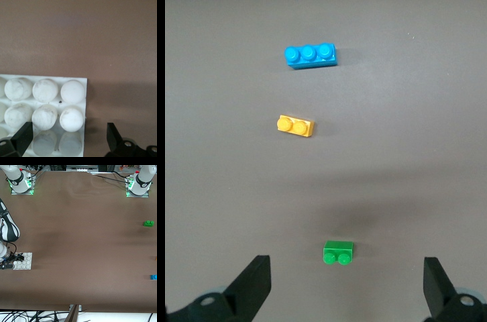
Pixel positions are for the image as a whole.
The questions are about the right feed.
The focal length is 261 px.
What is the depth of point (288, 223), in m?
0.593
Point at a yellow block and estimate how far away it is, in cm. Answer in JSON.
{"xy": [296, 125], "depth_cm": 51.1}
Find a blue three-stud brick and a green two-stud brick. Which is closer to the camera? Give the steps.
Blue three-stud brick: at (310, 55), depth ~ 48.5 cm
Green two-stud brick: at (339, 253), depth ~ 56.3 cm
Compare the depths: 48.5 < 56.3
Answer: blue three-stud brick
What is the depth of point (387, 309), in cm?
62.7
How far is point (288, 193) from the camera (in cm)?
58.1
